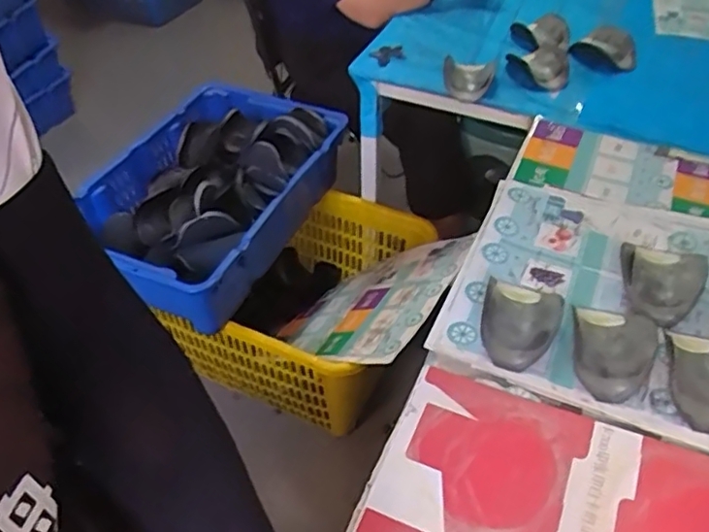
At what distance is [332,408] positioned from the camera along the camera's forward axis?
1.500 meters

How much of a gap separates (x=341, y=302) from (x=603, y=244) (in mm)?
773

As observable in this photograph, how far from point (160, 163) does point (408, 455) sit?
3.964ft

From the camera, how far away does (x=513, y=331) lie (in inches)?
32.55

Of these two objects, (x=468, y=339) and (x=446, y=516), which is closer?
(x=446, y=516)

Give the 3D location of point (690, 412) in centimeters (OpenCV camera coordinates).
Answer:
(41.9, 18.2, 77.0)

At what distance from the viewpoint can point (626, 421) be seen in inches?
29.90

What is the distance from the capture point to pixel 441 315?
88.0 cm

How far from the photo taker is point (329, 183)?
5.625ft

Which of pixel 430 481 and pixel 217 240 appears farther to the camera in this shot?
pixel 217 240

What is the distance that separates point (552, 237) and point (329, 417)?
78.7 cm

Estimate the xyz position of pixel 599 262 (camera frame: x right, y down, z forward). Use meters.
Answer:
(0.371, -0.005, 0.937)

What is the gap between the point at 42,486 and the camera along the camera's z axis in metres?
0.304

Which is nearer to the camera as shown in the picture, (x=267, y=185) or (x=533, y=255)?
(x=533, y=255)

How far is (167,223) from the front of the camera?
4.715ft

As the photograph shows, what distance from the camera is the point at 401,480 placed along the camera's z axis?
2.312 feet

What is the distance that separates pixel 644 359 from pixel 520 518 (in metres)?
0.266

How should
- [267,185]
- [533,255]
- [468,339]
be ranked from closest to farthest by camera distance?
[468,339] → [533,255] → [267,185]

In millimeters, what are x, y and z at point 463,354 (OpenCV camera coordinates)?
(144, 117, 825)

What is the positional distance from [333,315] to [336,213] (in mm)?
330

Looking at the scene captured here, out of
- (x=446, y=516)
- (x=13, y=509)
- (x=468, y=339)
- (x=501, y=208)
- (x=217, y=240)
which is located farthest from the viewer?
(x=217, y=240)

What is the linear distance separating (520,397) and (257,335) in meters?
0.721

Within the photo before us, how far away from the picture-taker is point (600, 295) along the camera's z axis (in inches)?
36.31
